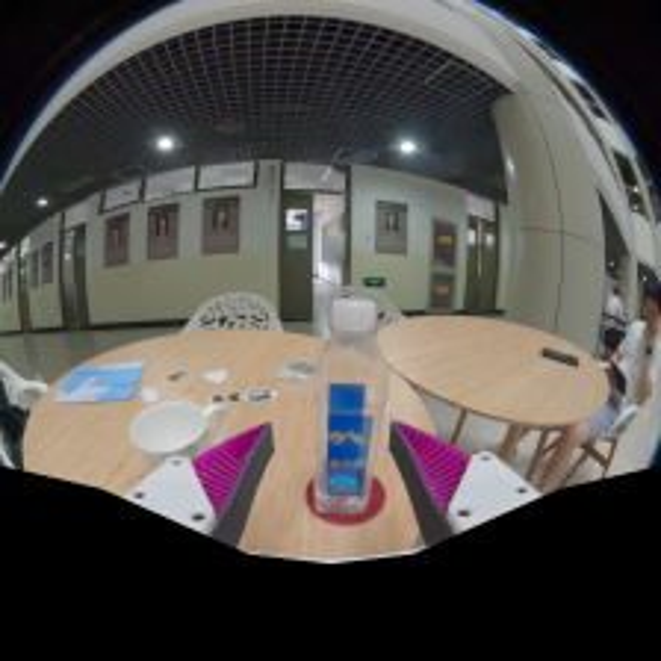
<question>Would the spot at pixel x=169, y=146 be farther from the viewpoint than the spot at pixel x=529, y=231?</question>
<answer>Yes.</answer>
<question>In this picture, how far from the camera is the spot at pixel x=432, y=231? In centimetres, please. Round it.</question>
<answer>424 cm.</answer>
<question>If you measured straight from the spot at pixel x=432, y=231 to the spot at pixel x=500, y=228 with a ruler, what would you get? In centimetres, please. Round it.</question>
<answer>189 cm.</answer>
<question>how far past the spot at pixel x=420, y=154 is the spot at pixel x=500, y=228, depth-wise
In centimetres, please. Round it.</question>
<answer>154 cm.</answer>
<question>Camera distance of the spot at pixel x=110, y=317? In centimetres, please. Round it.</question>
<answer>316 cm.</answer>
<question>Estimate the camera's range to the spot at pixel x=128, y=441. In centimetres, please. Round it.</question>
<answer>29 cm.</answer>
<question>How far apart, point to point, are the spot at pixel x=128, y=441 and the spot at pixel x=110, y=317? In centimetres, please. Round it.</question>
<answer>449 cm.</answer>
